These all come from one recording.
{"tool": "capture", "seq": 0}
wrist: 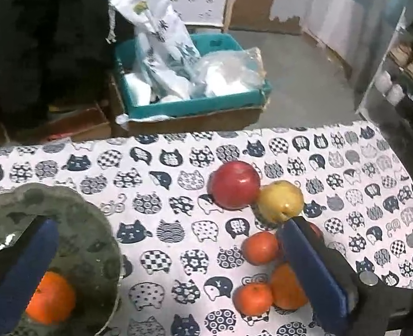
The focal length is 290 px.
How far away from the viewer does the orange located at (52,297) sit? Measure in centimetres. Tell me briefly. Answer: The orange located at (52,297) sits 25.7cm from the camera.
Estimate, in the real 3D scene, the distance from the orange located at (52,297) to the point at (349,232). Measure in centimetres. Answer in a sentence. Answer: The 3D distance between the orange located at (52,297) and the point at (349,232) comes to 45.7cm.
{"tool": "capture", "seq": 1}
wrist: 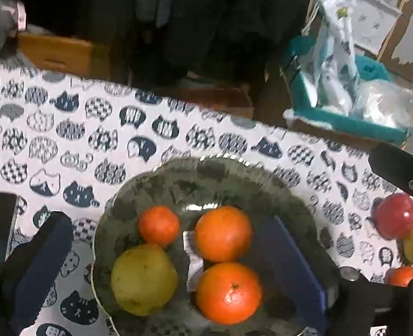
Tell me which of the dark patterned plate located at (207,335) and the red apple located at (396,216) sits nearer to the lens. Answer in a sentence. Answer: Comparing how far the dark patterned plate located at (207,335) and the red apple located at (396,216) are from the camera, the nearer is the dark patterned plate.
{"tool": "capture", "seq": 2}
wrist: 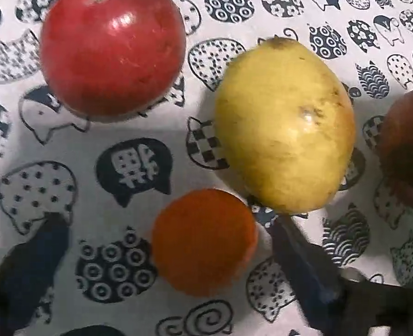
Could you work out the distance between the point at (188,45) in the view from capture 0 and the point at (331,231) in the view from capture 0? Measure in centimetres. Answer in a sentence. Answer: From the point at (188,45) in the view from capture 0 to the point at (331,231) in the view from capture 0 it is 56.8cm.
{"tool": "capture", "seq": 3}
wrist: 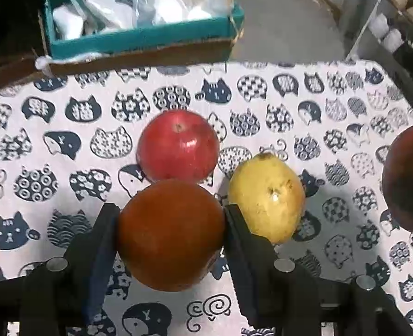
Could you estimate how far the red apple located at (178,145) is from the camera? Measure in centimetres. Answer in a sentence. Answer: The z-distance from the camera to the red apple located at (178,145) is 23.0cm.
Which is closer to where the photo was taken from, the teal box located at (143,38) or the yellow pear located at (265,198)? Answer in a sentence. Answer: Checking the teal box located at (143,38) against the yellow pear located at (265,198), the one with less depth is the yellow pear.
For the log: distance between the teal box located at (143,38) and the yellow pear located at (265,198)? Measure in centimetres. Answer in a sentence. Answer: As the crow flies, the teal box located at (143,38) to the yellow pear located at (265,198) is 33.0cm.
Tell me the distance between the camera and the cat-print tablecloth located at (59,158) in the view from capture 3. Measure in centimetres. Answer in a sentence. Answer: From the look of it, the cat-print tablecloth located at (59,158) in the view from capture 3 is 24.0cm from the camera.
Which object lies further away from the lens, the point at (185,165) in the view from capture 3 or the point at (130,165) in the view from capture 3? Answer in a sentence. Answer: For the point at (185,165) in the view from capture 3 versus the point at (130,165) in the view from capture 3, the deeper object is the point at (130,165) in the view from capture 3.
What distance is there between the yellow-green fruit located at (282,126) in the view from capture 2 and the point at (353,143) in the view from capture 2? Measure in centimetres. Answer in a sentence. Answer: As the crow flies, the yellow-green fruit located at (282,126) in the view from capture 2 to the point at (353,143) in the view from capture 2 is 4.4cm.
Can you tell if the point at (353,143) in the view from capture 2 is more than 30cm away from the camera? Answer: No.
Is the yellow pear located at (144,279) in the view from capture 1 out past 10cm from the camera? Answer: Yes.
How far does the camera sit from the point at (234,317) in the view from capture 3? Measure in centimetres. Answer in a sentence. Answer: From the lens, the point at (234,317) in the view from capture 3 is about 22.8cm away.
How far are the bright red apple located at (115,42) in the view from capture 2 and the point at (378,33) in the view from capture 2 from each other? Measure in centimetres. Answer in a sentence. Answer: The Euclidean distance from the bright red apple located at (115,42) in the view from capture 2 to the point at (378,33) in the view from capture 2 measures 25.1cm.
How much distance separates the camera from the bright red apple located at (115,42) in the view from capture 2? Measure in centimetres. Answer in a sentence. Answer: The distance between the lens and the bright red apple located at (115,42) in the view from capture 2 is 9.7cm.
